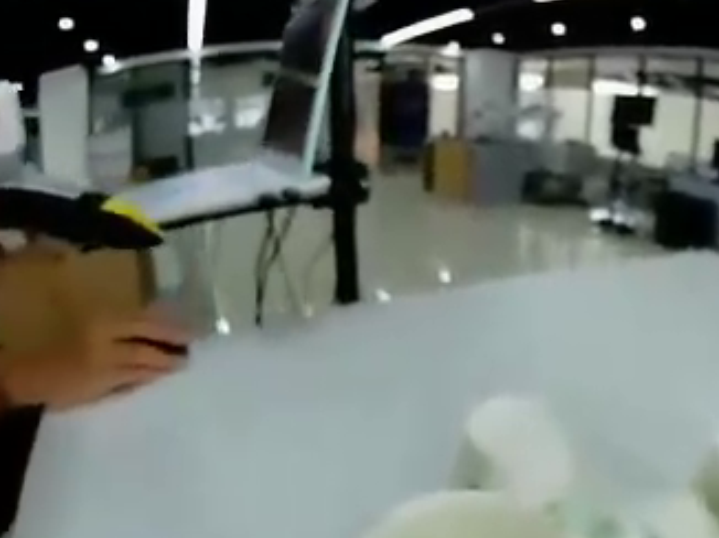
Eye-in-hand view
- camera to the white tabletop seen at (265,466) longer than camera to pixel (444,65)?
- no
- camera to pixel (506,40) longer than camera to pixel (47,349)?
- yes
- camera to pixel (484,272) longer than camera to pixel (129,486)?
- yes
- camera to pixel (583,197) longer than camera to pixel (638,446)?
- yes
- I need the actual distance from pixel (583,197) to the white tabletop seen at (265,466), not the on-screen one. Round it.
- approx. 5.1 m
